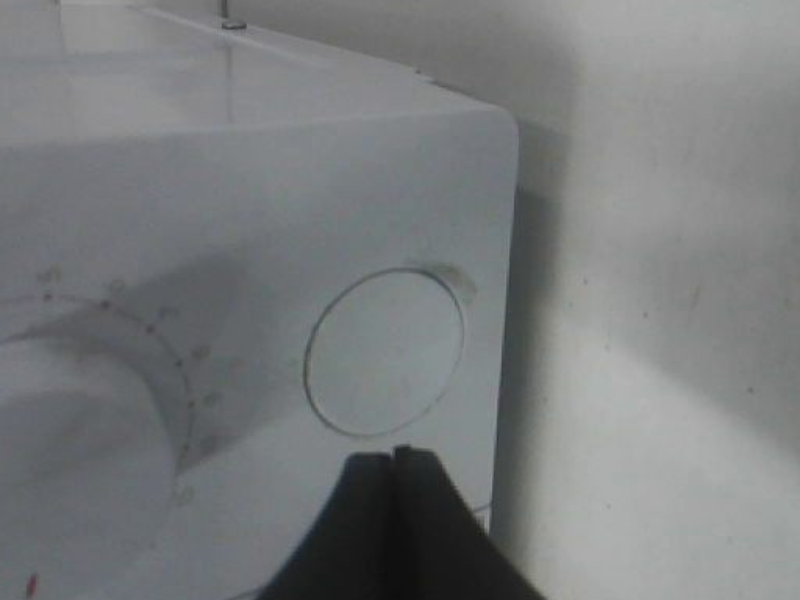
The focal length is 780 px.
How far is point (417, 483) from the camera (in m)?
0.103
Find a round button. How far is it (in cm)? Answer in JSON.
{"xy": [385, 353], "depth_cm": 15.2}
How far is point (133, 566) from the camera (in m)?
0.142
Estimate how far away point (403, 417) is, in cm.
16.0
